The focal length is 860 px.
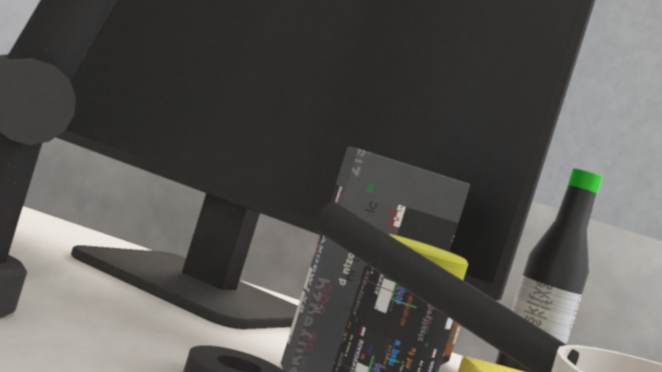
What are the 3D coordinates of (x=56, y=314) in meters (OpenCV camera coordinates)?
(-0.202, 0.095, 0.643)

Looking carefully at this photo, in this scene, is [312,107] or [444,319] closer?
[444,319]

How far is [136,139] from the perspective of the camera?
93.8 cm

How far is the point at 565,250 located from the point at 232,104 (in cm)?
36.1

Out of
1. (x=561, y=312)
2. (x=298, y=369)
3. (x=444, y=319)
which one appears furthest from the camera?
(x=561, y=312)

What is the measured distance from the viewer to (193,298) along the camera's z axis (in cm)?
79.1

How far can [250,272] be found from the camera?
1.204 m

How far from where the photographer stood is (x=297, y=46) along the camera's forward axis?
2.791 ft

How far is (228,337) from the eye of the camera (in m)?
0.731

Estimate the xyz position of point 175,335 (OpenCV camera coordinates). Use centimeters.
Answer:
(-12.3, 11.8, 68.5)

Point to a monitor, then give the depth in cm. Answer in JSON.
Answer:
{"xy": [323, 75], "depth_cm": 83.2}

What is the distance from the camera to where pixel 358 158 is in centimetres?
65.5

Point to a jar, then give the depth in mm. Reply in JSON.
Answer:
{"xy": [391, 340], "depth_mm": 554}

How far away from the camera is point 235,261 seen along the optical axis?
34.56 inches

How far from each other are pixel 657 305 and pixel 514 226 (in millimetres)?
487

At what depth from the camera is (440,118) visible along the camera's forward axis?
2.517ft

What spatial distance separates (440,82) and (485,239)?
0.485 ft

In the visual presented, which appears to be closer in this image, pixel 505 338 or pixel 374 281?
pixel 505 338

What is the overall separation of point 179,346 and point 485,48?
0.362 metres
